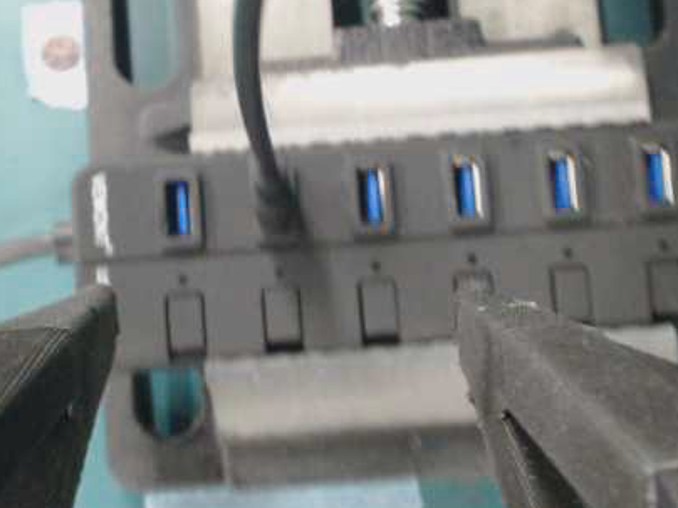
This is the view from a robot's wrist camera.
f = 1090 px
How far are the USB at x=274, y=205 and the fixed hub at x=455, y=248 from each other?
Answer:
Roughly 4.3 centimeters.
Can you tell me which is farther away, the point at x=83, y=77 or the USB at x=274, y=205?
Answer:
The point at x=83, y=77.
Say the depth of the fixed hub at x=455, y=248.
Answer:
Roughly 23.5 centimeters.
